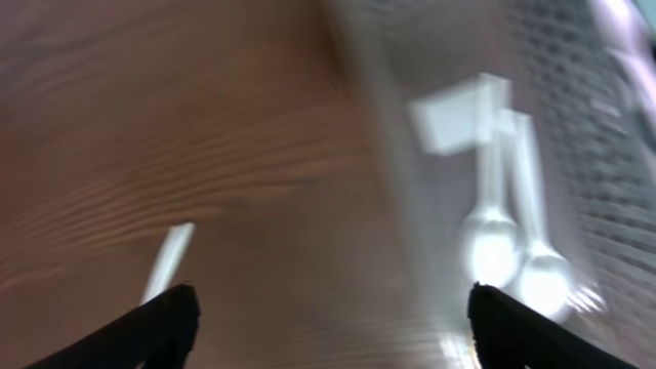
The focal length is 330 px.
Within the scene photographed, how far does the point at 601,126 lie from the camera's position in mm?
243

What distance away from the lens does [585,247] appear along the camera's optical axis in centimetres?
25.2

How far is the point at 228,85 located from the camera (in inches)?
12.44

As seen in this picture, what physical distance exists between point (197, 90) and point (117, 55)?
10.3cm

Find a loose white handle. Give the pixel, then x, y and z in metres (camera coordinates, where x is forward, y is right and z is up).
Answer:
(169,260), at (0.343, -0.167, -0.079)

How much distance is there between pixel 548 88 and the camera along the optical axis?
0.250m

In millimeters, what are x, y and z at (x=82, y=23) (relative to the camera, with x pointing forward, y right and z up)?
(351, -266, 173)

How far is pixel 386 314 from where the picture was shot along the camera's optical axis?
29.4 cm

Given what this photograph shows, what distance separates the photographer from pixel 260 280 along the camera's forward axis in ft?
1.051

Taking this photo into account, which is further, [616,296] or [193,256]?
[193,256]

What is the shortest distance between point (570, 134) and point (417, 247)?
0.145 metres

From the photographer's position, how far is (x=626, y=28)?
23.4 cm

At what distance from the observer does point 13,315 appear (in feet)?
1.317

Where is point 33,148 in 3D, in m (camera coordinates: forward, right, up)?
(0.379, -0.343, 0.043)

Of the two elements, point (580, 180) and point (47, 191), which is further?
point (47, 191)

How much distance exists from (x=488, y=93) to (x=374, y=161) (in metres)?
0.104

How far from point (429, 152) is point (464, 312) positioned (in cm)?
13.7
